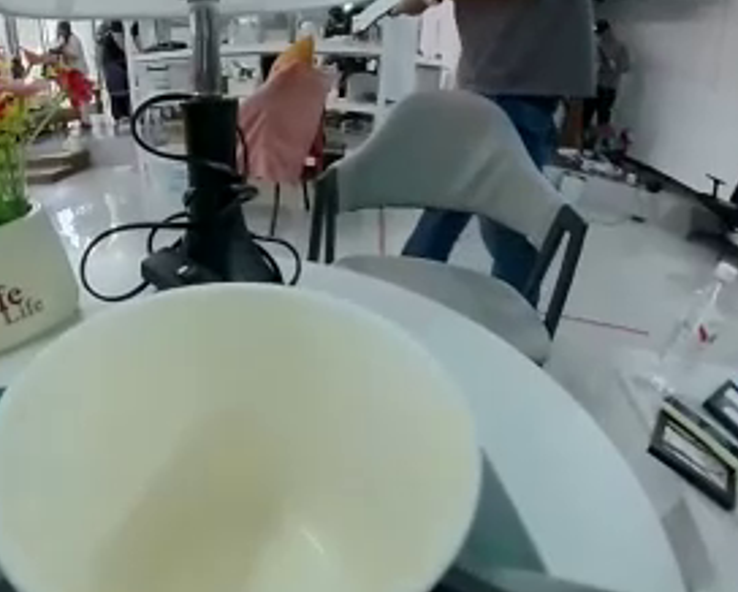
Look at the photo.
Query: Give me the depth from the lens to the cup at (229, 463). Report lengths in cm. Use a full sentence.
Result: By my estimate, the cup at (229, 463) is 9.5 cm from the camera.
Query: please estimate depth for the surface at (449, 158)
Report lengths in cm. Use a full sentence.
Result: The distance from the camera to the surface at (449, 158) is 98.1 cm.
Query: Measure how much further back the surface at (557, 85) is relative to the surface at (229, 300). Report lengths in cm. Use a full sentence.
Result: Subtracting the depth of the surface at (229, 300) from that of the surface at (557, 85) gives 89.5 cm.
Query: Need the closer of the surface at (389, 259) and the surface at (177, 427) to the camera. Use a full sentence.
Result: Out of the surface at (389, 259) and the surface at (177, 427), closest to the camera is the surface at (177, 427).
